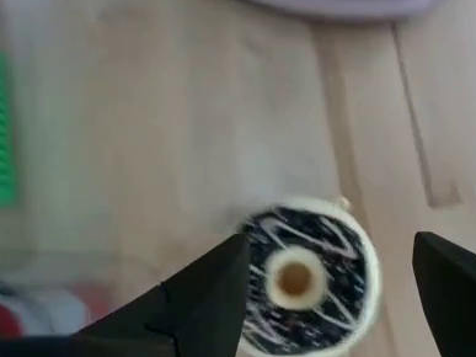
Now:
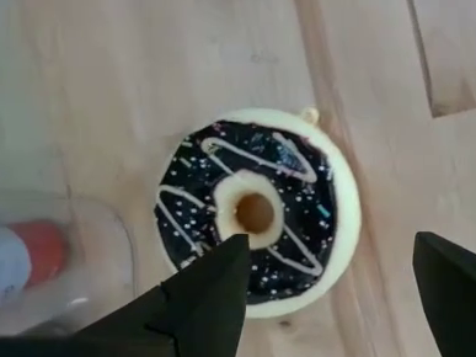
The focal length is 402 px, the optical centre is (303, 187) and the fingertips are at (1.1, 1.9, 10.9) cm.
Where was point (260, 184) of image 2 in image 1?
[306, 256]
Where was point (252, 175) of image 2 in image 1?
[302, 249]
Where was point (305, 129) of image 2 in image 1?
[343, 216]
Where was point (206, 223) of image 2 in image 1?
[259, 287]
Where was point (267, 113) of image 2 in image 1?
[312, 202]
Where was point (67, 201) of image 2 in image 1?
[115, 261]
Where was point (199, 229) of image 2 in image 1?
[257, 293]
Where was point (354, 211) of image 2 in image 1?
[377, 279]
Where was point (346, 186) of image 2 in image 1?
[372, 260]
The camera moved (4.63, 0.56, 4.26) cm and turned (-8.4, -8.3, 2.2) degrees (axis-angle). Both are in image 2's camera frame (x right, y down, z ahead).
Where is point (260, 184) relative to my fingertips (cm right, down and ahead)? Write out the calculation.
Same point in image 1: (306, 256)
Lens distortion: small
With the camera's turn undone = (306, 256) rotated by (8.4, 8.3, -2.2) degrees = (366, 195)
Disparity in x = 366 - 260 = 106 px
Pixels from centre = 366 - 303 = 63 px
Depth = (focal length × move right - pixels from centre × move ahead) / disparity = (402 × 4.63 - 63 × 4.26) / 106 = (1861.26 - 268.38) / 106 = 1592.88 / 106 = 15.0 cm
Right of the camera = (x - centre x) × depth / focal length = (260 - 303) × 15.0 / 402 = -1.6 cm
Down from the camera = (y - centre y) × depth / focal length = (184 - 187) × 15.0 / 402 = -0.1 cm
From the fingertips = (right, down, depth) - fingertips = (-1.6, -0.1, 15.0) - (1.1, 1.9, 10.9) = (-2.7, -2.0, 4.1) cm
Between the fingers? no
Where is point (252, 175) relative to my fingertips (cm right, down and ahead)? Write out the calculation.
Same point in image 1: (302, 249)
Lens distortion: small
With the camera's turn undone = (302, 249) rotated by (8.4, 8.3, -2.2) degrees = (362, 189)
Disparity in x = 362 - 252 = 110 px
Pixels from centre = 362 - 303 = 59 px
Depth = (focal length × move right - pixels from centre × move ahead) / disparity = (402 × 4.63 - 59 × 4.26) / 110 = (1861.26 - 251.34) / 110 = 1609.92 / 110 = 14.6 cm
Right of the camera = (x - centre x) × depth / focal length = (252 - 303) × 14.6 / 402 = -1.9 cm
Down from the camera = (y - centre y) × depth / focal length = (175 - 187) × 14.6 / 402 = -0.4 cm
From the fingertips = (right, down, depth) - fingertips = (-1.9, -0.4, 14.6) - (1.1, 1.9, 10.9) = (-3.0, -2.3, 3.7) cm
Between the fingers? no
